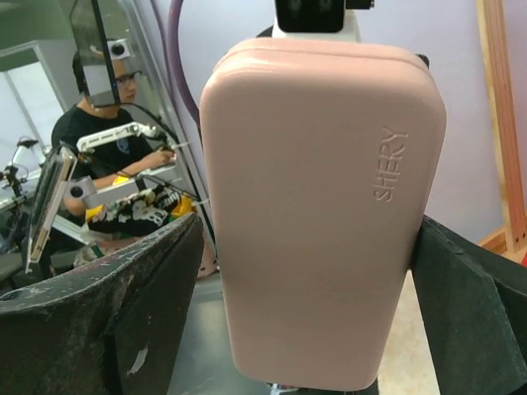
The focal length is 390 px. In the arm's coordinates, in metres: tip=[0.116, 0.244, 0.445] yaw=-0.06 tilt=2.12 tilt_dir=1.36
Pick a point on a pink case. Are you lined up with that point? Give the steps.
Pink case: pixel (324, 131)
Where the gripper would land if it went straight down: (340, 347)
Offset right in the image ~ 0.015 m (measured in the arm's xy plane; from this camera angle, the point appears left of the landing spot)
Offset up in the image ~ -0.031 m (measured in the arm's xy plane; from this camera angle, the point appears above the landing spot)
Image right, in the arm's axes = (cos(yaw), sin(yaw)) = (cos(-0.06), sin(-0.06)) = (0.998, -0.060)
Image up, in the arm's axes = (-sin(yaw), cos(yaw)) = (0.060, 0.998)
Move = offset right * image right + offset up * image up = 0.015 * (0.998, -0.060) + (-0.031) * (0.060, 0.998) = (0.013, -0.032) m
Goal = tip + move = (0.116, 0.244) + (0.013, -0.032) = (0.129, 0.212) m
Distance to move = sqrt(0.013**2 + (-0.032)**2) = 0.035 m
Lined up (within 0.02 m)? 0.035 >= 0.02, so no
